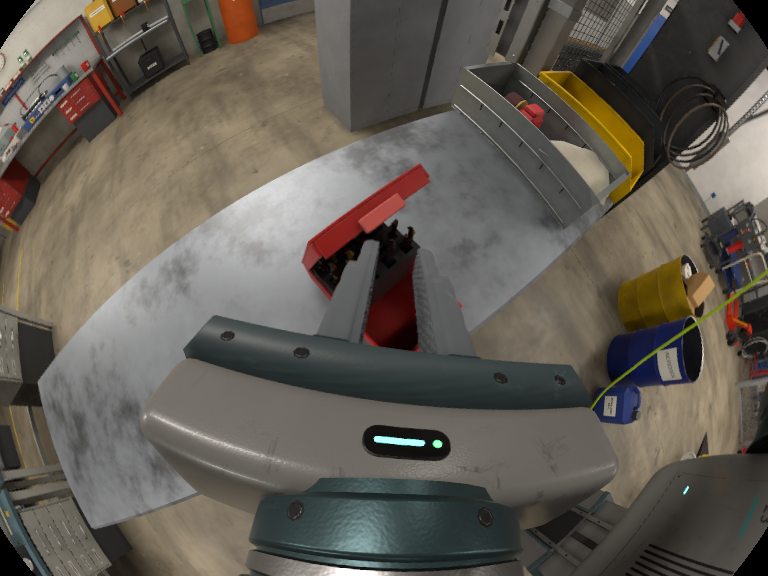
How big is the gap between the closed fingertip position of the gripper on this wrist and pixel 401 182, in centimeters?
6.3

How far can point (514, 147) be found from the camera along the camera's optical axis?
1.487 ft

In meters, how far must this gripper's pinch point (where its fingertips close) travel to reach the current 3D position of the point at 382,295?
0.18

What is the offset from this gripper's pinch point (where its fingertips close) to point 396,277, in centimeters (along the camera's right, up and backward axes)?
(0.7, -0.8, -14.5)

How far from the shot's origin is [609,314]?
145.4 cm

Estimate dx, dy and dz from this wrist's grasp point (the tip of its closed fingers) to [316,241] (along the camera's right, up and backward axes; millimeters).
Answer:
(-57, 11, 20)

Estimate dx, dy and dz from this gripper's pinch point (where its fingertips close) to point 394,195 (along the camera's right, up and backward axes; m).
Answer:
(-0.001, 0.049, 0.005)

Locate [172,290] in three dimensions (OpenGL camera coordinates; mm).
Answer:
(-356, -4, -363)

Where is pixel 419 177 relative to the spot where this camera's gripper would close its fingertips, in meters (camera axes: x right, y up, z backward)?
(0.020, 0.070, -0.006)

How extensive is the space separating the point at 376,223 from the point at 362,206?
0.02 metres

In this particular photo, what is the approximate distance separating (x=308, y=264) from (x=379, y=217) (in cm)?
11.7

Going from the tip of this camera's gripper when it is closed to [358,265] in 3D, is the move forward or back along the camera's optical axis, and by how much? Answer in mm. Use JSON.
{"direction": "back", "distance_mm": 52}

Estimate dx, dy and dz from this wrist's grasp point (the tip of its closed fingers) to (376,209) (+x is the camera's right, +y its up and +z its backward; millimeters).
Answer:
(-15, 36, 10)

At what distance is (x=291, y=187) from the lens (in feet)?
1.41

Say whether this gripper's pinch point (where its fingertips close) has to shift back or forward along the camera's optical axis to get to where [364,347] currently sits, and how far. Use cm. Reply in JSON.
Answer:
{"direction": "back", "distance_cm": 12.8}

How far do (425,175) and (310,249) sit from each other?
0.370 ft

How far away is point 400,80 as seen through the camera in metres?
1.44

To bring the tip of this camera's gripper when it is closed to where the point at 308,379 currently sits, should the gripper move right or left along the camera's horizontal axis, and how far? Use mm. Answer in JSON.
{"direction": "left", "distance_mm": 28}

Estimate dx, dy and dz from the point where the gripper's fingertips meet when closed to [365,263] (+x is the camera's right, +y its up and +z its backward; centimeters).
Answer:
(-2.0, -0.8, 4.8)

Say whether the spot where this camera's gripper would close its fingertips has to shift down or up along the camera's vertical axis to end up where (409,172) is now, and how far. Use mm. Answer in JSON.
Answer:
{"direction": "up", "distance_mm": 73}
